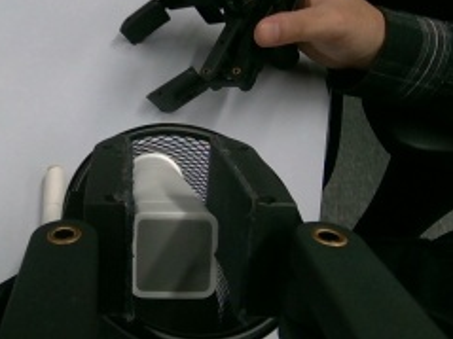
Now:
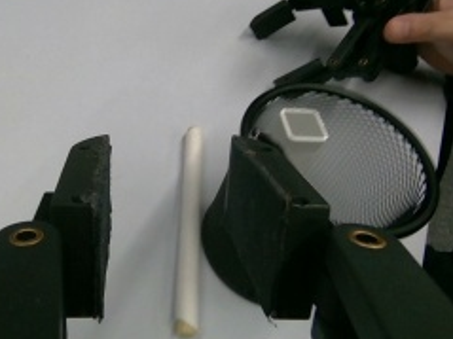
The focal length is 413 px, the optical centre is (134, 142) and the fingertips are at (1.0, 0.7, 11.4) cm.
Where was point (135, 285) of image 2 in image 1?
out of view
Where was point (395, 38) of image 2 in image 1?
[266, 42]
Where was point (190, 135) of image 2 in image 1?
[49, 178]
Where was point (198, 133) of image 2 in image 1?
[58, 174]
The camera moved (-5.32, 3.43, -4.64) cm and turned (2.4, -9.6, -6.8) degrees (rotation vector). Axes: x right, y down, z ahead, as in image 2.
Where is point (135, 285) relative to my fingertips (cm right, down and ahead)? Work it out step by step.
Match in image 1: out of view, so can't triangulate
Estimated depth ≈ 24.1 cm
Right of the camera = (x - centre x) * depth / focal length = (135 - 134) * 24.1 / 413 = 0.1 cm
Down from the camera = (y - centre y) * depth / focal length = (285 - 142) * 24.1 / 413 = 8.3 cm
From the fingertips = (right, down, depth) - fingertips = (0.1, 8.3, 24.1) - (1.0, 0.7, 11.4) = (-0.9, 7.6, 12.7) cm
Between the fingers? no
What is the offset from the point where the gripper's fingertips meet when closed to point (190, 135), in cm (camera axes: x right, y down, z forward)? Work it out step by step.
Match in image 1: (49, 178)
Lens distortion: small
With the camera's turn undone = (49, 178) rotated by (-2.4, 9.6, 6.8) degrees = (114, 188)
Shift in x = 114 - 190 = -76 px
Pixels from centre = 114 - 134 = -20 px
Depth = (focal length * move right - pixels from centre * move ahead) / shift = (413 * (-5.32) - (-20) * (-4.64)) / (-76) = (-2197.16 - 92.8) / (-76) = -2289.96 / (-76) = 30.1 cm
Right of the camera = (x - centre x) * depth / focal length = (190 - 134) * 30.1 / 413 = 4.1 cm
Down from the camera = (y - centre y) * depth / focal length = (135 - 142) * 30.1 / 413 = -0.5 cm
From the fingertips = (right, down, depth) - fingertips = (4.1, -0.5, 30.1) - (1.0, 0.7, 11.4) = (3.1, -1.2, 18.7) cm
Between the fingers? no
